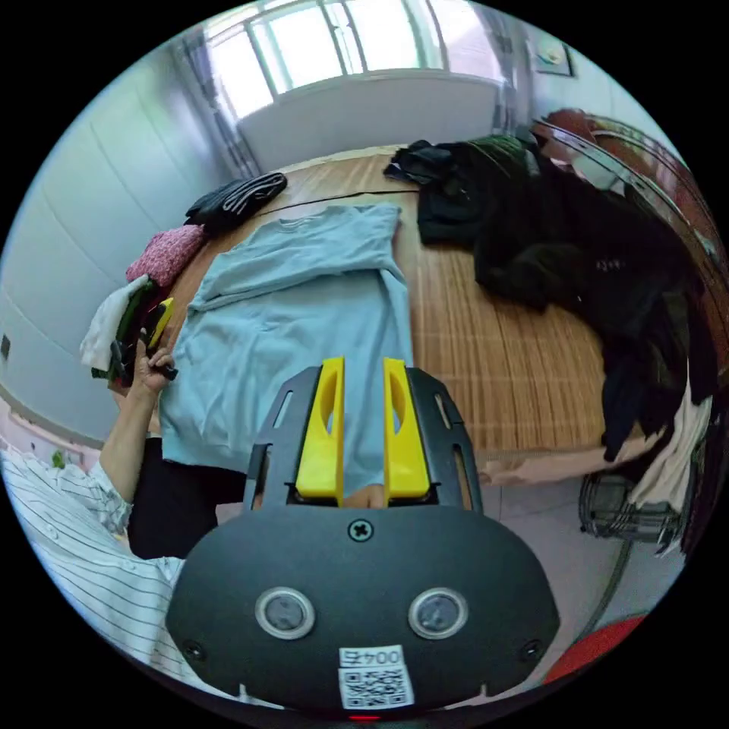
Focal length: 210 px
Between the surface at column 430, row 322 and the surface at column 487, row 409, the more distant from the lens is the surface at column 430, row 322.
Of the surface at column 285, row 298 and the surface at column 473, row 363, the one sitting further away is the surface at column 285, row 298.
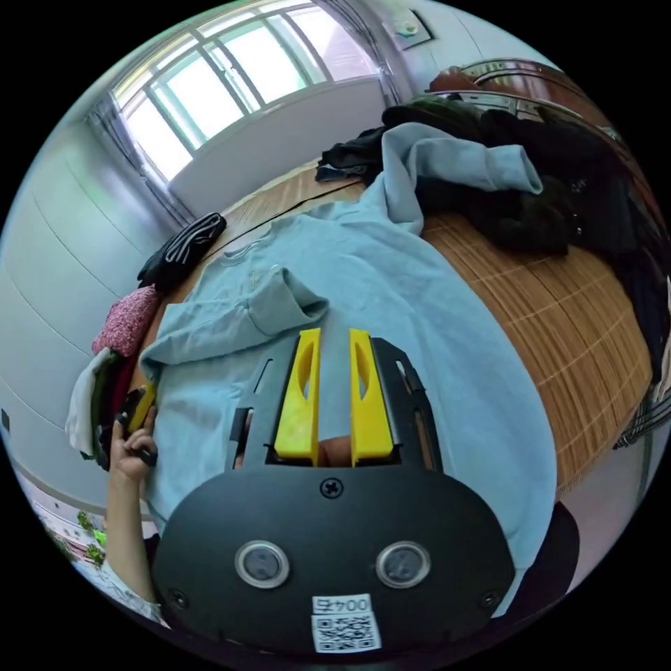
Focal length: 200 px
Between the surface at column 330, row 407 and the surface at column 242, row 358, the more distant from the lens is the surface at column 242, row 358.
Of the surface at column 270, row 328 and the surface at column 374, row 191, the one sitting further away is the surface at column 374, row 191.
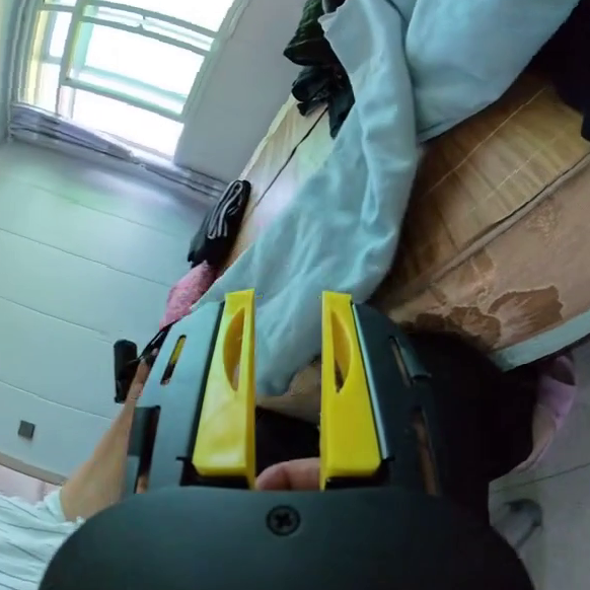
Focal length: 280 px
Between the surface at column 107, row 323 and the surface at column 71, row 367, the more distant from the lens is the surface at column 107, row 323.
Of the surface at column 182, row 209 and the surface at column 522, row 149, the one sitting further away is the surface at column 182, row 209.
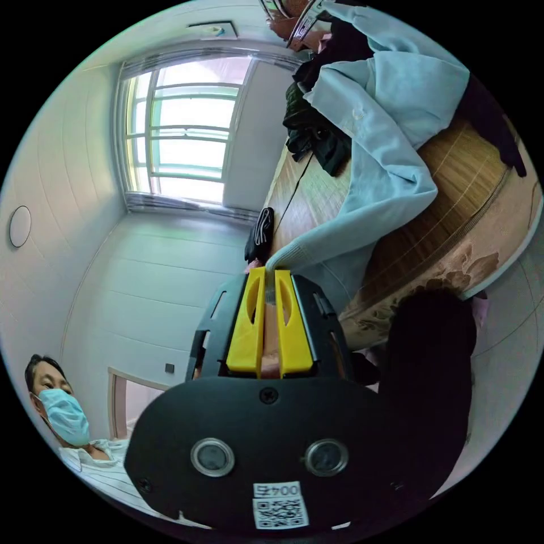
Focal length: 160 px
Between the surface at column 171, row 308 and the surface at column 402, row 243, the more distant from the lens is the surface at column 171, row 308.
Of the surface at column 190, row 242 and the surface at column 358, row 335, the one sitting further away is the surface at column 190, row 242.
